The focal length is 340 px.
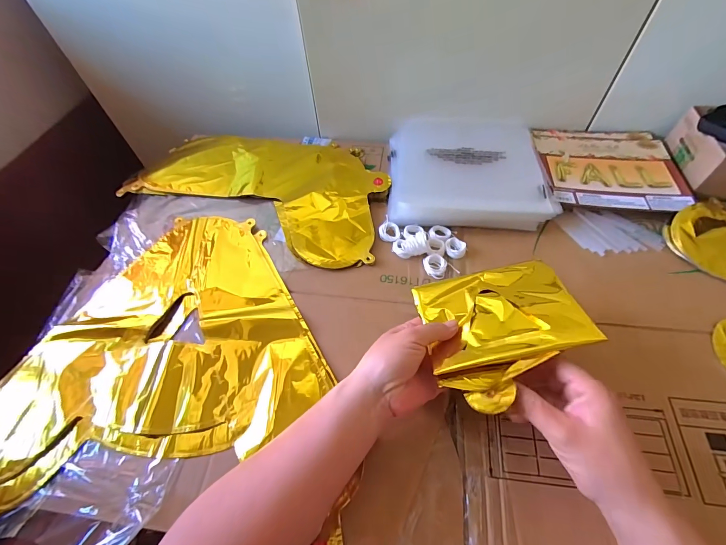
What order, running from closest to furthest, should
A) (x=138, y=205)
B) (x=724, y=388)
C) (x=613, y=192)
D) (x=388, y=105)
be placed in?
(x=724, y=388), (x=613, y=192), (x=138, y=205), (x=388, y=105)

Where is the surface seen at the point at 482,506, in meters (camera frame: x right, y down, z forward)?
(0.108, 0.212, 0.309)

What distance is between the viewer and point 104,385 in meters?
0.376

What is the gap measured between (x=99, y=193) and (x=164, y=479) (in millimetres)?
885

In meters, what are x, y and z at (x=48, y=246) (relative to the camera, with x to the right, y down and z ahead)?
(-0.708, -0.059, 0.768)

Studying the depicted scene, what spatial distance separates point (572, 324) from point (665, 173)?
0.387 meters

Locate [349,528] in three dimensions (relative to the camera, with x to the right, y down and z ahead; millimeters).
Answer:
(-12, 226, 301)

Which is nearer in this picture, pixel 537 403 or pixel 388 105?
pixel 537 403

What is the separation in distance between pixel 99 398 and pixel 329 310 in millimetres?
265

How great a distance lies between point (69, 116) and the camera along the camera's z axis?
2.737 feet

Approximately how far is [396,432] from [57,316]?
0.449 metres

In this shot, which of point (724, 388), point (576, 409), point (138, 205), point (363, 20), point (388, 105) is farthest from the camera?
point (388, 105)

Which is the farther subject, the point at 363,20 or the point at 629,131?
the point at 363,20

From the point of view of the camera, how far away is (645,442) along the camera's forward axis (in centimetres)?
32.7

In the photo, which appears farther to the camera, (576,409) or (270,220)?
(270,220)

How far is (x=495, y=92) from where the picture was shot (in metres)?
0.662

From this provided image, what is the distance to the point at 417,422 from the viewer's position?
345mm

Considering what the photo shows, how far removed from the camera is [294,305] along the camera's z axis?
42.0 centimetres

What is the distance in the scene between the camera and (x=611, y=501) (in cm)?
24.2

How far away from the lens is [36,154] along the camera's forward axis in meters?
0.756

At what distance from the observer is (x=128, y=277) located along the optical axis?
0.468m

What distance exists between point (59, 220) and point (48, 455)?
2.253 ft

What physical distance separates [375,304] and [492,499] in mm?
224
